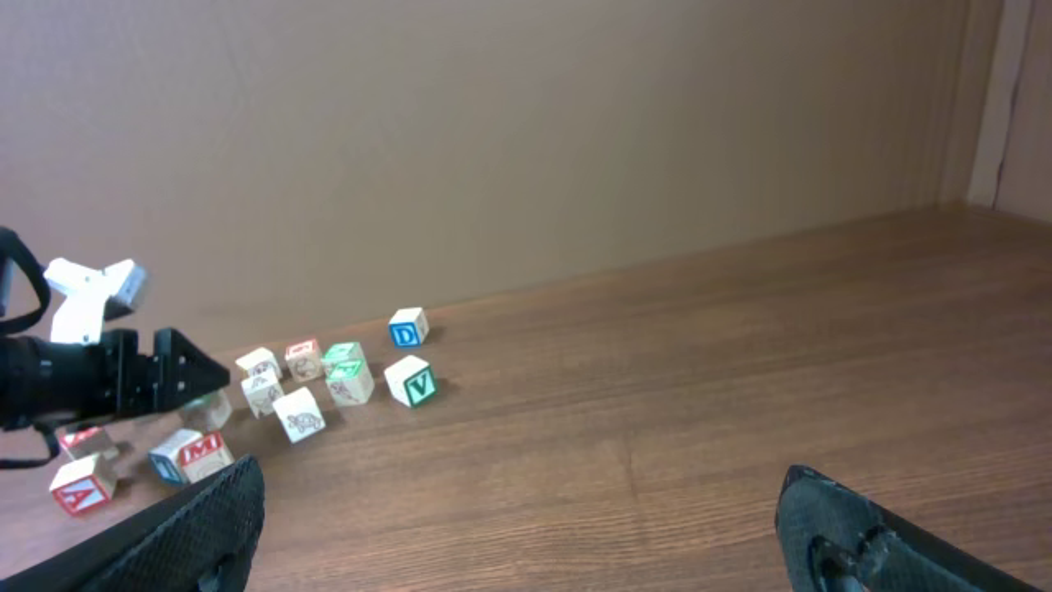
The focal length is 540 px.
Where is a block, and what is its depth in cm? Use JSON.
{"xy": [411, 377], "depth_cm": 44.6}
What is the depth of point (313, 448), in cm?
42.7
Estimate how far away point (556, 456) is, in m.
0.36
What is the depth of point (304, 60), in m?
0.52
